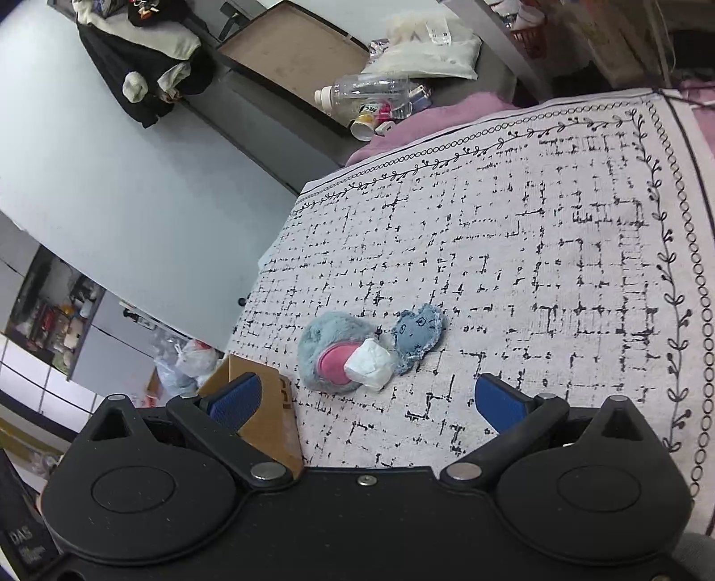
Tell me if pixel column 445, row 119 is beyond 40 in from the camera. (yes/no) No
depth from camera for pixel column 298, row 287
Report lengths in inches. Approx. 21 in
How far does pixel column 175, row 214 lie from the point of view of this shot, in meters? Approx. 1.30 m
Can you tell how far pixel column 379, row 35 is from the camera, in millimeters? Approx. 749 mm
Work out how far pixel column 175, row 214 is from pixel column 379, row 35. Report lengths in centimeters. Approx. 113 cm
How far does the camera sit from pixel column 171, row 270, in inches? Approx. 52 in
